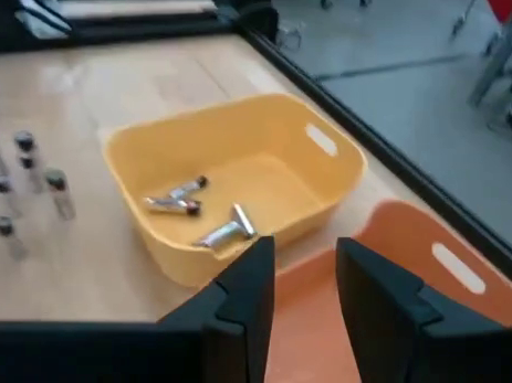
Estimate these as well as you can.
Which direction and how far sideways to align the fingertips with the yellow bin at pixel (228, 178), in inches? 2.3 to the left
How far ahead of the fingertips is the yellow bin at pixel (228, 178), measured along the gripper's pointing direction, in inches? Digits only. 10.4
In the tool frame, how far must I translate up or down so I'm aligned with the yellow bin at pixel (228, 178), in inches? 2.8 down
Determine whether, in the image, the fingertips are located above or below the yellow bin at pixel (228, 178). below
